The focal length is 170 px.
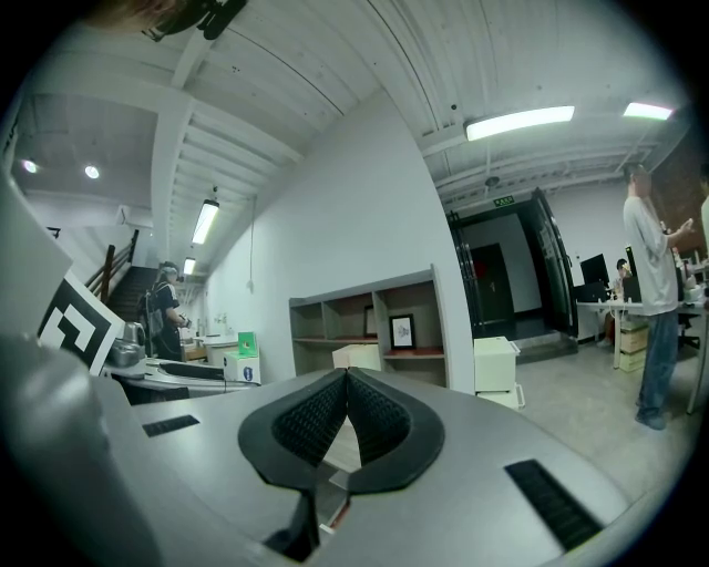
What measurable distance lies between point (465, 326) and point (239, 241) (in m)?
2.59

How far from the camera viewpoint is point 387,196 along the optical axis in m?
0.82

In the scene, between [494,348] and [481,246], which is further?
[481,246]

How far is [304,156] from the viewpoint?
1.33 metres

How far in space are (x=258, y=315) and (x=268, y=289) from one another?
1.048ft

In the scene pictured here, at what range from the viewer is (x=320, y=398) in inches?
3.20

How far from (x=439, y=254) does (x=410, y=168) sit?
492 mm

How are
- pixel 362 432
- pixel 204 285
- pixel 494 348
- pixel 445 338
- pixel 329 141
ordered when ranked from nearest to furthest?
pixel 362 432 → pixel 445 338 → pixel 494 348 → pixel 329 141 → pixel 204 285

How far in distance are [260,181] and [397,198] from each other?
1.82m

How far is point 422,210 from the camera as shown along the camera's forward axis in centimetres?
71.5

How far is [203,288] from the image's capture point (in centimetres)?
367.4

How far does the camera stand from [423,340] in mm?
671

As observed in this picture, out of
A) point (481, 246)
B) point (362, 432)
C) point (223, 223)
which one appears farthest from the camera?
point (481, 246)

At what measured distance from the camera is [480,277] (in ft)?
10.40

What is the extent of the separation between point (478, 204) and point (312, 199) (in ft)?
8.77

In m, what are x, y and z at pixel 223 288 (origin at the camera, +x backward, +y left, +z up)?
(-2.360, 2.098, -0.057)

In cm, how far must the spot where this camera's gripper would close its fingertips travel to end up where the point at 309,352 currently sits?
106.9

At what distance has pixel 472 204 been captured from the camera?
2252 millimetres

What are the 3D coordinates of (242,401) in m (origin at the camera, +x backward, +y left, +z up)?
(-0.062, 0.052, -0.056)

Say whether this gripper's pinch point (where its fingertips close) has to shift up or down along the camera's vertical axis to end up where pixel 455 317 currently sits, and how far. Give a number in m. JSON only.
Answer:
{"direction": "down", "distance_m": 0.078}

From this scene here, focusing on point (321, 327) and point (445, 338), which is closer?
point (445, 338)

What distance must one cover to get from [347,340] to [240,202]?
2.39m

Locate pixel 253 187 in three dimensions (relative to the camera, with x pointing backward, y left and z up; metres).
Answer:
(-1.777, 1.246, 1.238)

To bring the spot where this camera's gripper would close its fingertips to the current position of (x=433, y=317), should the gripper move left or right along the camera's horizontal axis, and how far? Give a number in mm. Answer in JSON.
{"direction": "right", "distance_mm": 354}

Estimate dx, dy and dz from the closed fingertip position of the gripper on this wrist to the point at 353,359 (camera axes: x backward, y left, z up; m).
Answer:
(-0.466, -0.016, -0.215)

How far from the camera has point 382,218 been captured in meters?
0.83

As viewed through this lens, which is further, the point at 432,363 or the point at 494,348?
the point at 494,348
